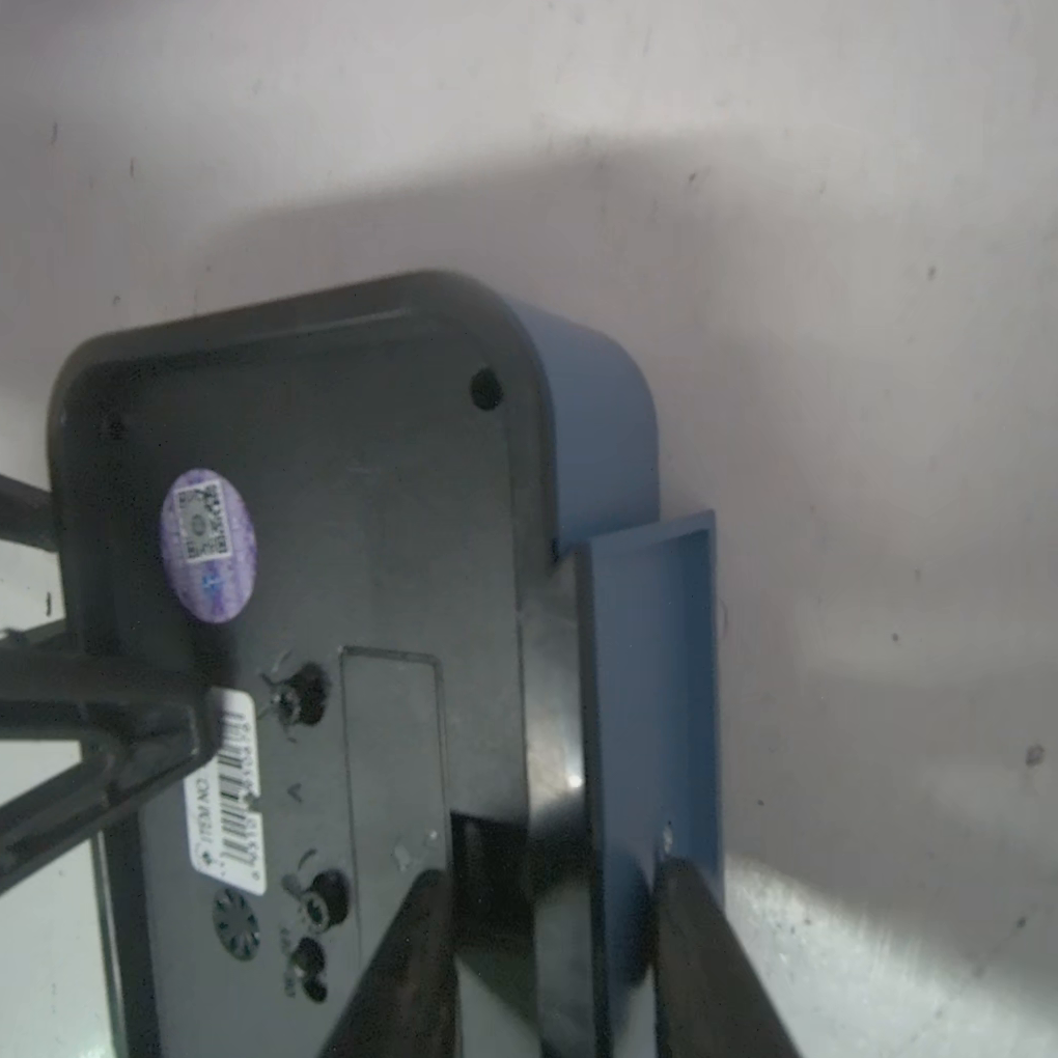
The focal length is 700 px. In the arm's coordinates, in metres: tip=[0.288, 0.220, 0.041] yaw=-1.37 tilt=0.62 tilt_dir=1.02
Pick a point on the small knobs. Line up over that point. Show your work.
Small knobs: at (325, 896)
Spot straight below the gripper: (486, 894)
Error right in the picture ≈ -0.026 m
Error up in the picture ≈ -0.006 m
Picture right, in the arm's axes = (cos(yaw), sin(yaw)) = (cos(-1.37), sin(-1.37)) = (0.199, -0.980)
Picture up, in the arm's axes = (-sin(yaw), cos(yaw)) = (0.980, 0.199)
Move = error right × picture right + error up × picture up = -0.026 × (0.199, -0.980) + (-0.006) × (0.980, 0.199) = (-0.011, 0.024) m
Goal = tip + move = (0.288, 0.220) + (-0.011, 0.024) = (0.277, 0.244) m
Distance to move = √((-0.011)² + 0.024²) = 0.026 m
Lined up already (within 0.02 m)? 0.026 ≥ 0.02, so no
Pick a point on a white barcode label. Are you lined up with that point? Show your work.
White barcode label: at (235, 807)
Spot straight below the gripper: (486, 894)
Error right in the picture ≈ -0.047 m
Error up in the picture ≈ 0.000 m
Picture right, in the arm's axes = (cos(yaw), sin(yaw)) = (cos(-1.37), sin(-1.37)) = (0.199, -0.980)
Picture up, in the arm's axes = (-sin(yaw), cos(yaw)) = (0.980, 0.199)
Move = error right × picture right + error up × picture up = -0.047 × (0.199, -0.980) + 0.000 × (0.980, 0.199) = (-0.009, 0.046) m
Goal = tip + move = (0.288, 0.220) + (-0.009, 0.046) = (0.279, 0.266) m
Distance to move = √((-0.009)² + 0.046²) = 0.047 m
Lined up (within 0.02 m)? 0.047 ≥ 0.02, so no
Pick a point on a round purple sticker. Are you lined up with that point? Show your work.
Round purple sticker: at (211, 549)
Spot straight below the gripper: (486, 894)
Error right in the picture ≈ -0.050 m
Error up in the picture ≈ 0.041 m
Picture right, in the arm's axes = (cos(yaw), sin(yaw)) = (cos(-1.37), sin(-1.37)) = (0.199, -0.980)
Picture up, in the arm's axes = (-sin(yaw), cos(yaw)) = (0.980, 0.199)
Move = error right × picture right + error up × picture up = -0.050 × (0.199, -0.980) + 0.041 × (0.980, 0.199) = (0.030, 0.057) m
Goal = tip + move = (0.288, 0.220) + (0.030, 0.057) = (0.318, 0.277) m
Distance to move = √(0.030² + 0.057²) = 0.064 m
Lined up (within 0.02 m)? 0.064 ≥ 0.02, so no
